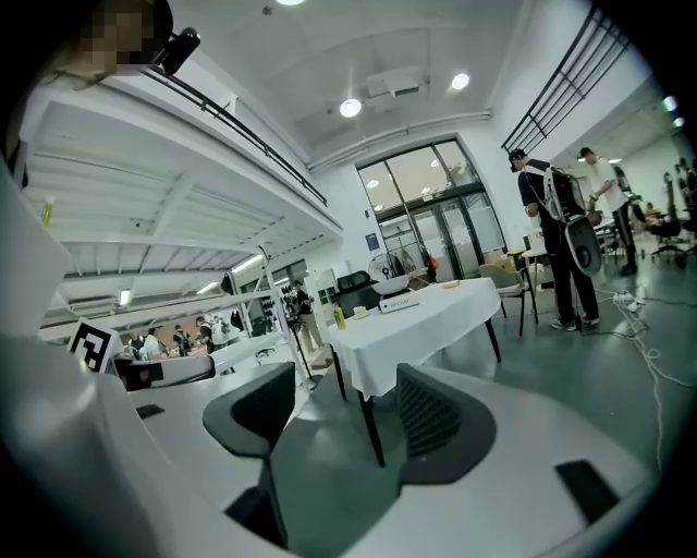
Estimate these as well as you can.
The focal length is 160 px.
Prompt: Tell me the distance between pixel (215, 194) and pixel (344, 415).
[1] 7.0 metres [2] 4.4 metres [3] 2.8 metres
Response: 3

Prompt: Tell me the distance between pixel (462, 364) and pixel (423, 143).
[1] 3.0 metres [2] 24.1 metres [3] 12.0 metres [4] 6.0 metres
Response: 4

Prompt: Tell me the distance between pixel (233, 174) and pixel (278, 223).
[1] 0.6 metres [2] 1.0 metres [3] 1.8 metres [4] 0.3 metres
Response: 3

Prompt: Tell me whether pixel (233, 174) is closer to the camera than pixel (278, 223).
[1] No [2] Yes
Response: 2

Prompt: What's the range from the camera to pixel (462, 364)?
[1] 0.6 metres [2] 1.2 metres [3] 2.4 metres [4] 0.3 metres
Response: 2

Prompt: I need to know which of pixel (344, 415) and pixel (215, 194) is farther from the camera.
[1] pixel (215, 194) [2] pixel (344, 415)
Response: 1

